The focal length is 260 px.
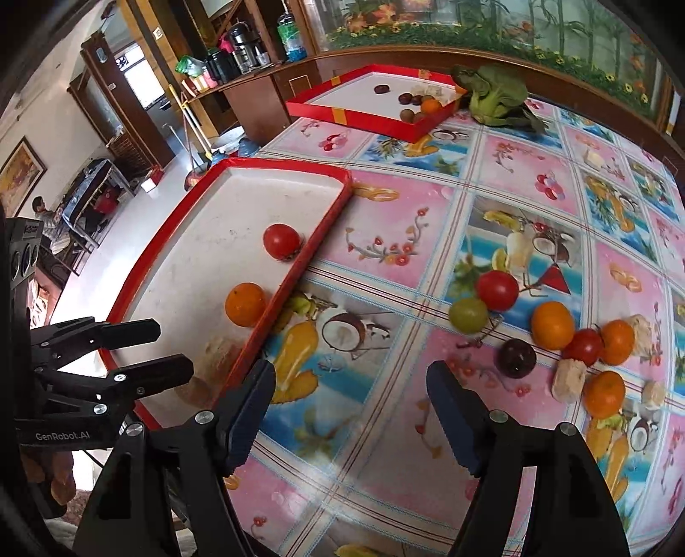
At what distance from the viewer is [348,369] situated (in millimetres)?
180

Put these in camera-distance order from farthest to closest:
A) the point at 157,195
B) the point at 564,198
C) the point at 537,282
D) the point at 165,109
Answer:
the point at 165,109
the point at 157,195
the point at 564,198
the point at 537,282

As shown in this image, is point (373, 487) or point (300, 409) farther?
point (300, 409)

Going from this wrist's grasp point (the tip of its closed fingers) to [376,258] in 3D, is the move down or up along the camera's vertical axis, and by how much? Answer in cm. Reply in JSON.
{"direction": "up", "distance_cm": 6.7}

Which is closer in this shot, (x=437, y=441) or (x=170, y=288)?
(x=437, y=441)

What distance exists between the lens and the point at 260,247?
245 millimetres

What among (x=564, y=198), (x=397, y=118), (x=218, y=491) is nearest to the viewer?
(x=218, y=491)

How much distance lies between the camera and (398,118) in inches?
12.76

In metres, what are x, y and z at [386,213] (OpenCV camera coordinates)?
(0.035, -0.078, 0.242)

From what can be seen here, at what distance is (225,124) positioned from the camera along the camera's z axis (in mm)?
1588

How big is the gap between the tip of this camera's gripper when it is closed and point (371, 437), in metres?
0.063

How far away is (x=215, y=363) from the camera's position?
0.566ft

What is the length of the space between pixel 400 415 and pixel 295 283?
0.424ft

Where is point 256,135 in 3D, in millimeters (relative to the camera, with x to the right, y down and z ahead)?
(-603, -1028, 1404)

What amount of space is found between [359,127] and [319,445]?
0.385 m

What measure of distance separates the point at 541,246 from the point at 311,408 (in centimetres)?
23.7

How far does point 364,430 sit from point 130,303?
295 millimetres

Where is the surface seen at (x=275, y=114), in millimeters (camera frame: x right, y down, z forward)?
(-427, -1033, 1213)

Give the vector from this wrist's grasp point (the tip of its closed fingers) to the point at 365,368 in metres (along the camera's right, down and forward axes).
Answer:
(0.010, 0.015, 0.049)

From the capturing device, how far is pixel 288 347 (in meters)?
0.197

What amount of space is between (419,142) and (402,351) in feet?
0.887

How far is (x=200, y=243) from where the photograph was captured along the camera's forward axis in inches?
10.47

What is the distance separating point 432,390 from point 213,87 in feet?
6.238

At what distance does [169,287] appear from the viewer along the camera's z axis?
0.804 ft

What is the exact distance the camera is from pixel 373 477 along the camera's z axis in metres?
0.140

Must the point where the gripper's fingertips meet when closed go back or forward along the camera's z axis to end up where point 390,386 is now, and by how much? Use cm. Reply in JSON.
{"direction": "forward", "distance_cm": 3.9}

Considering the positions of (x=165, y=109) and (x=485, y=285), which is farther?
(x=165, y=109)
